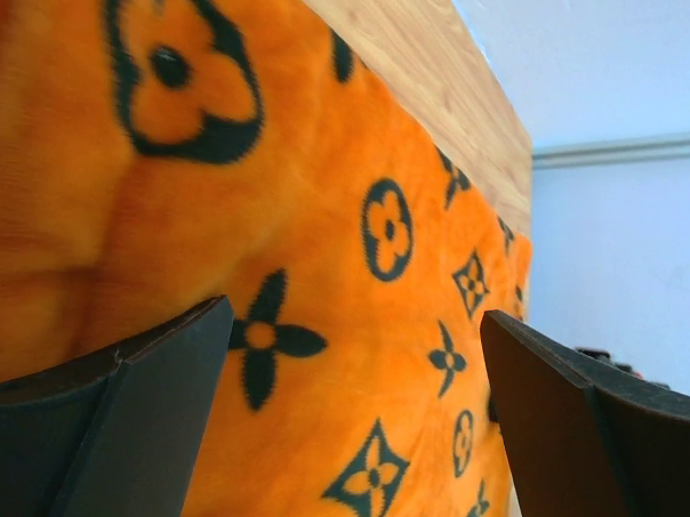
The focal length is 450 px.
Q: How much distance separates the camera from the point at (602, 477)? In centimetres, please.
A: Its depth is about 7.4 cm.
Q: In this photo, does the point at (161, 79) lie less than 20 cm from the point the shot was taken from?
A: yep
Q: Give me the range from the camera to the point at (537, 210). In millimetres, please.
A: I'd say 758 mm.
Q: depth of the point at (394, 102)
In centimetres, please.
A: That's 22.6 cm.
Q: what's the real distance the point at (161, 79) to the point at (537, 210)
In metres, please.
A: Roughly 0.750 m in a straight line.
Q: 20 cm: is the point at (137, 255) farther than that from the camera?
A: nope
